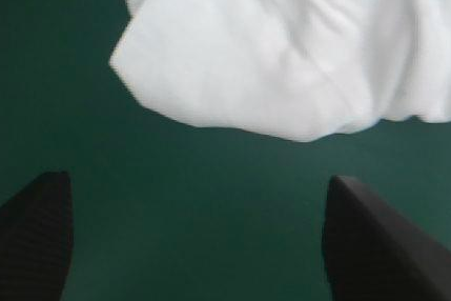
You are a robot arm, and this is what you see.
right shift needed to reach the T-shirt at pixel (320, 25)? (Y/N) Y.
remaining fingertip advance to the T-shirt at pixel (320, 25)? 11cm.
